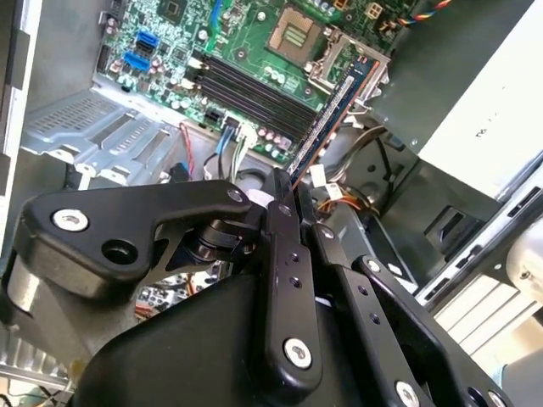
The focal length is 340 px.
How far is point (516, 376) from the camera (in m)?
0.37
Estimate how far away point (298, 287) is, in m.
0.08
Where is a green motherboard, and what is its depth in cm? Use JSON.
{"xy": [266, 38], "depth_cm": 31.6}
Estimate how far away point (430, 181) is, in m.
0.36
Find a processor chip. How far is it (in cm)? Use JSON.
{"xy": [294, 34], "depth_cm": 31.5}
